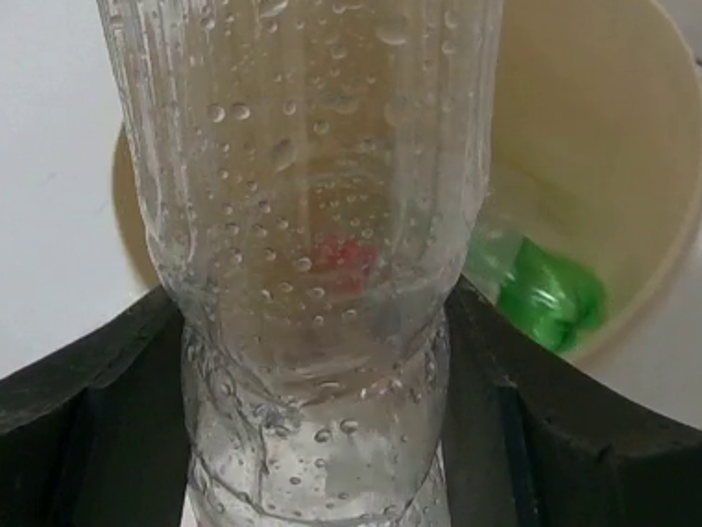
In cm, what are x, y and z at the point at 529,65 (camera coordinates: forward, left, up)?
(37.5, -9.4, 10.5)

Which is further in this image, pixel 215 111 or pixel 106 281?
pixel 106 281

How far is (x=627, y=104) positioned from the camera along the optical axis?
0.335 meters

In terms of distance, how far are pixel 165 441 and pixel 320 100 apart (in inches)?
2.17

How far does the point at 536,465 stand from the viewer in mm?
66

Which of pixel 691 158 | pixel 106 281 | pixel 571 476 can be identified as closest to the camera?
pixel 571 476

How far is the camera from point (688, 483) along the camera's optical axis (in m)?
0.042

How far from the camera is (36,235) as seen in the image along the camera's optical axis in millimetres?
592

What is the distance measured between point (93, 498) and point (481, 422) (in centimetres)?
4.5

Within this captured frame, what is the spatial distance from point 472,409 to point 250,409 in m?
0.046

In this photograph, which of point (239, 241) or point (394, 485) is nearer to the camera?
point (239, 241)

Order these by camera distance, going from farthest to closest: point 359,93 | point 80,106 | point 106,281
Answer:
point 80,106, point 106,281, point 359,93

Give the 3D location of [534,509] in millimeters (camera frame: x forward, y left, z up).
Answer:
(65, -16, -21)

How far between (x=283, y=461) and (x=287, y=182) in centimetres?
5.4

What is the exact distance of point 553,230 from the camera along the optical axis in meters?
0.470

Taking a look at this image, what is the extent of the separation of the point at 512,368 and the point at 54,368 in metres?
0.058

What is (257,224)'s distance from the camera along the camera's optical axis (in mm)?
109

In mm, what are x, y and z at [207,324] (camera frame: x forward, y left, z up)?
(121, 24, -10)

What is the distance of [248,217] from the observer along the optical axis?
0.357ft

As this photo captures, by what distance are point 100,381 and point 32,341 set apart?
1.670 feet

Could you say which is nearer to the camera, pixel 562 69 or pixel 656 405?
pixel 562 69

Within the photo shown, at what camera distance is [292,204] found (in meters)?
0.108

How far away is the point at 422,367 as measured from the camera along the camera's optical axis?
0.130 m
